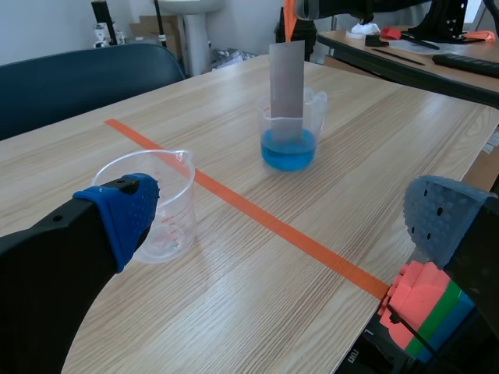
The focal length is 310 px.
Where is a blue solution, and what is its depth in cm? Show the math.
Position in the image: (288, 156)
Endpoints: (261, 149), (315, 149)
Span in the image = 315 - 261 = 54 px
Real span ~ 7.3 cm
Depth = focal length * real span / span in the image = 310 * 7.3 / 54 = 41.9 cm
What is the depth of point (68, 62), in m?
0.622
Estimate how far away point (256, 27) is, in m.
2.509
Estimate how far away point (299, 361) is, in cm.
23.2
